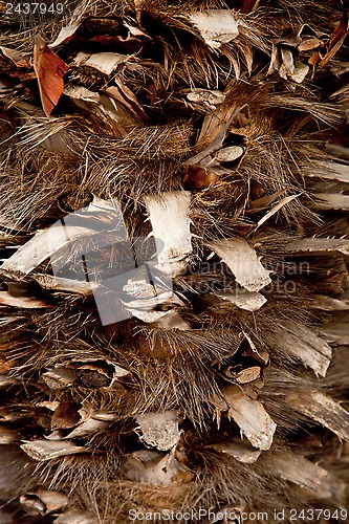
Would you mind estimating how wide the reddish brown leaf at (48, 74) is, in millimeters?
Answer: 28 millimeters
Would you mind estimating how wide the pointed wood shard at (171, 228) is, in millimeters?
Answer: 32 millimeters
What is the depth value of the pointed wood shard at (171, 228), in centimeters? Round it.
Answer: 87 centimeters
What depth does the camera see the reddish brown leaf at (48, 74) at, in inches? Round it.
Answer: 34 inches
